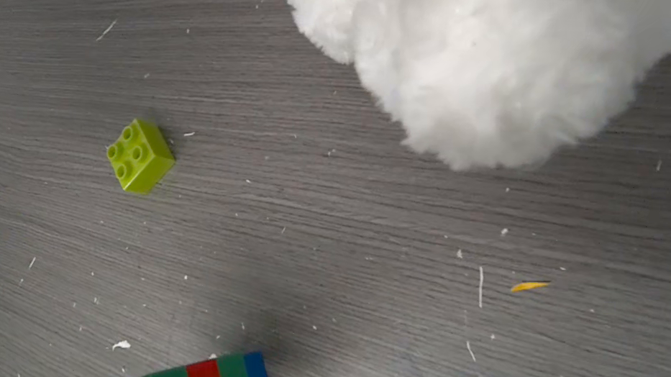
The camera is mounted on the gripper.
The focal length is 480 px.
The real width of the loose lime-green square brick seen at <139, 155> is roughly 4cm.
